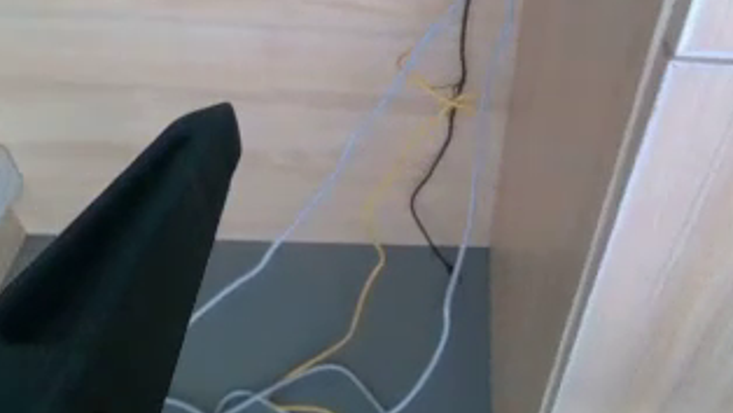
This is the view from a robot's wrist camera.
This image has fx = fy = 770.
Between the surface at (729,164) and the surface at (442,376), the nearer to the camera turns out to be the surface at (729,164).
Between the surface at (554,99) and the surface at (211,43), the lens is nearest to the surface at (554,99).
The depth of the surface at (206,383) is 1129 mm.
